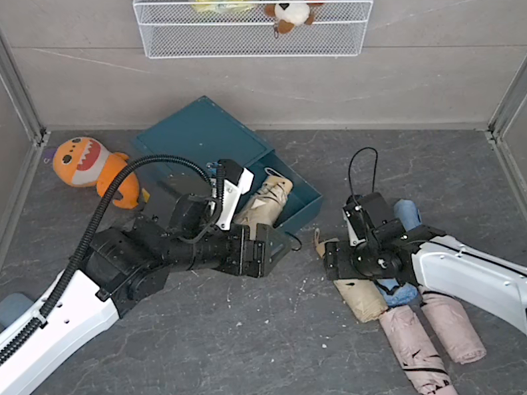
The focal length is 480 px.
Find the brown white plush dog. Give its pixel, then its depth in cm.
(292, 9), 87.0 cm
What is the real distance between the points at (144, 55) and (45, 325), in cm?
62.7
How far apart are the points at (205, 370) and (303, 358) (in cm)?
17.7
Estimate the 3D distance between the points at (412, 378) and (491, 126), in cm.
74.0
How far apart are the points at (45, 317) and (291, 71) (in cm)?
82.0
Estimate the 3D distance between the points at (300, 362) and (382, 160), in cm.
53.9
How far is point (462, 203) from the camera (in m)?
1.087
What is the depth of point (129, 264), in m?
0.496
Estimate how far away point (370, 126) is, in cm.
126.7
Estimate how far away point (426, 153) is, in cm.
118.5
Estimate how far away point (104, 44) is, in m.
1.076
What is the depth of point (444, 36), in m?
1.067
